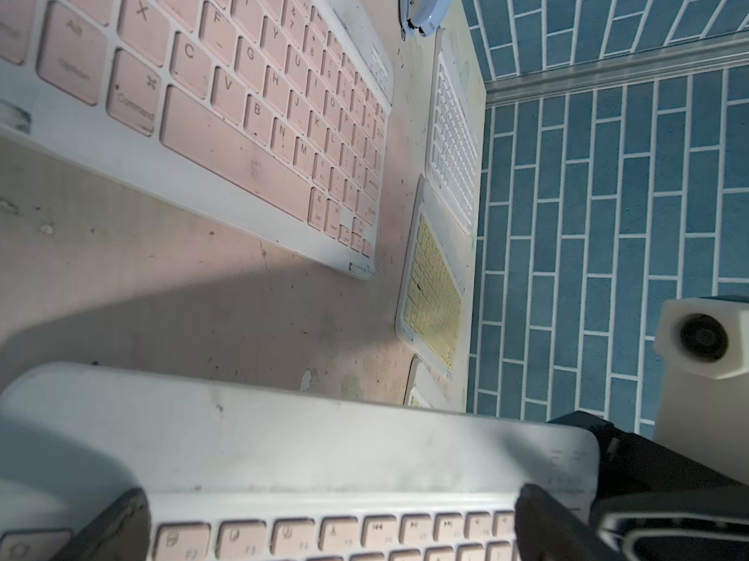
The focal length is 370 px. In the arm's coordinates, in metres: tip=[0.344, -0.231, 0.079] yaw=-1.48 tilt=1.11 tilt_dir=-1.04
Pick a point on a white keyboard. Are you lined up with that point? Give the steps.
White keyboard: at (153, 50)
Spot straight below the gripper: (260, 464)
Offset right in the picture ~ -0.004 m
Offset up in the picture ~ 0.113 m
Picture right, in the arm's axes = (cos(yaw), sin(yaw)) = (cos(-1.48), sin(-1.48)) = (0.091, -0.996)
Picture up, in the arm's axes = (-sin(yaw), cos(yaw)) = (0.996, 0.091)
Move = offset right * picture right + offset up * picture up = -0.004 * (0.091, -0.996) + 0.113 * (0.996, 0.091) = (0.112, 0.014) m
Goal = tip + move = (0.344, -0.231) + (0.112, 0.014) = (0.456, -0.217) m
Distance to move = sqrt(0.112**2 + 0.014**2) = 0.113 m
Lined up (within 0.02 m)? 0.113 >= 0.02, so no
